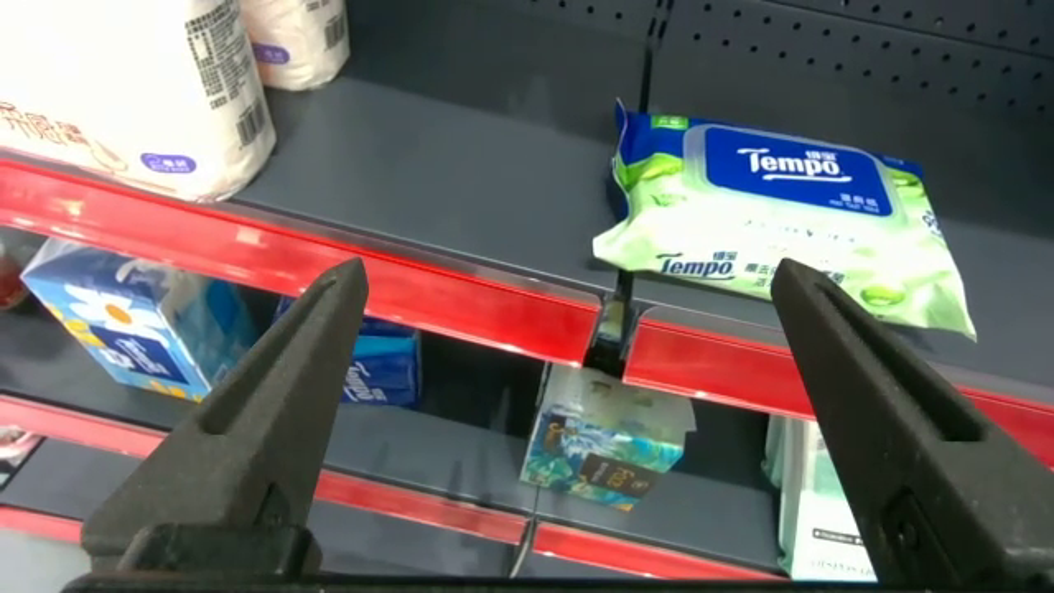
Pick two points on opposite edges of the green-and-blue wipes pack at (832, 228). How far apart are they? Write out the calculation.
Physical span ≈ 17.1 cm
Edge pixels: (622, 187), (950, 251)
Span in pixels = √((950 − 622)² + (251 − 187)²) = 334 px
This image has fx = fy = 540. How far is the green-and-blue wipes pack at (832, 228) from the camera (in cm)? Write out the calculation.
Distance from the camera = focal length × physical span / span in pixels = 540 × 17.1 / 334 = 27.6 cm
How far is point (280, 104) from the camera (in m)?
0.357
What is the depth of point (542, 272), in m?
0.294
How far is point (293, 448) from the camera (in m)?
0.087
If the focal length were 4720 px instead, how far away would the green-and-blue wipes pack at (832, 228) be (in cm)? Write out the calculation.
Distance from the camera = focal length × physical span / span in pixels = 4720 × 17.1 / 334 = 241.7 cm
